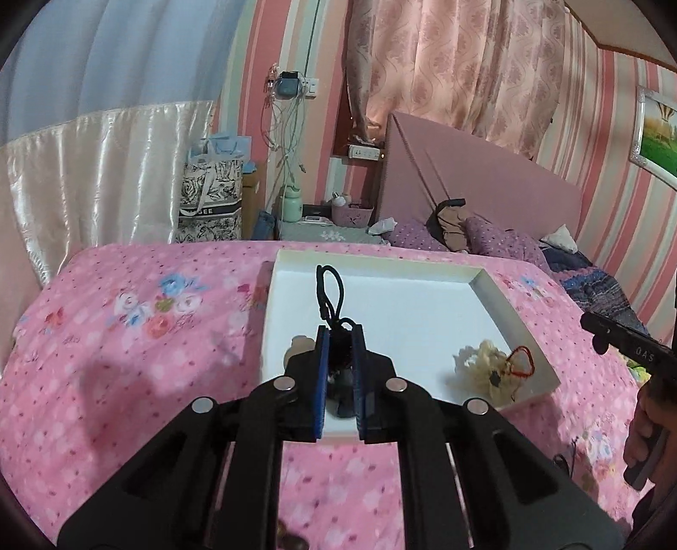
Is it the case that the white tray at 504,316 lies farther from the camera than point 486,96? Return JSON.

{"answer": false}

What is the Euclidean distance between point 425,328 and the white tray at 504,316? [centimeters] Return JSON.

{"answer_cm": 13.7}

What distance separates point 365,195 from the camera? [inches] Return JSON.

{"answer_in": 49.8}

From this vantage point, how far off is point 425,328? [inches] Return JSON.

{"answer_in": 12.1}

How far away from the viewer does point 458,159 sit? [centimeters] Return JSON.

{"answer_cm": 114.5}

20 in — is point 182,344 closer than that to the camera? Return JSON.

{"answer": true}

